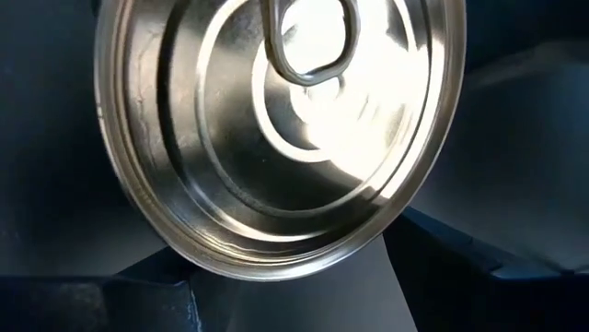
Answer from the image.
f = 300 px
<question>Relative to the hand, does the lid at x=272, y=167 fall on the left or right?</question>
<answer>left</answer>
